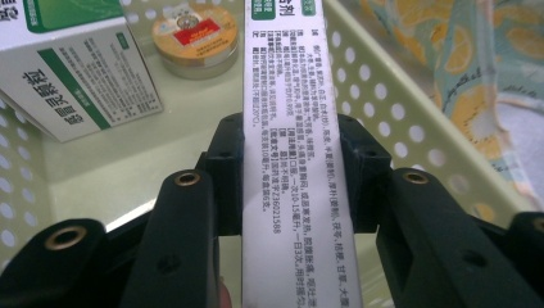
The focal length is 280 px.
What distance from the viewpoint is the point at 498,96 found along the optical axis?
0.24 meters

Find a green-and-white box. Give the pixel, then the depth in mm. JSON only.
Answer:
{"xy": [291, 159], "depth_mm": 72}

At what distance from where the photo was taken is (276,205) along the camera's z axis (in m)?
0.07

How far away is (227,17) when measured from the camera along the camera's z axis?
0.24 m

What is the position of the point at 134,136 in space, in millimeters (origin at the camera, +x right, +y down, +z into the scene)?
(-102, -13, 204)

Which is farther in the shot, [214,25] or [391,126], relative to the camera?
[214,25]

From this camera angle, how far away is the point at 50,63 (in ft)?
0.49

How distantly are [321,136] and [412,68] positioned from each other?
0.765 feet

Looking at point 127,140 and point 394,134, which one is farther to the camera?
point 127,140

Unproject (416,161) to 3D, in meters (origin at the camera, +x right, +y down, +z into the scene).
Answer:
(0.075, 0.003, 0.145)

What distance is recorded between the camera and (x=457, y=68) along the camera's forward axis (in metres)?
0.20

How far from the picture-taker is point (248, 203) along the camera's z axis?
0.07 metres

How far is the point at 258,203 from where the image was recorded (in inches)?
2.73

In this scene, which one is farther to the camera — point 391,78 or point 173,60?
point 173,60

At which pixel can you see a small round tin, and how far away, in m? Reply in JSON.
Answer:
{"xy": [193, 39], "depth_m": 0.225}

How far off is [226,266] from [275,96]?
11.9 cm

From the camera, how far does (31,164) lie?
6.80 inches

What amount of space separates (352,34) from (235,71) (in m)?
0.11

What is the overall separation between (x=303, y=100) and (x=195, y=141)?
142 mm

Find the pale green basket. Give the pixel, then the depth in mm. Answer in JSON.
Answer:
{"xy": [411, 121], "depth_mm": 140}
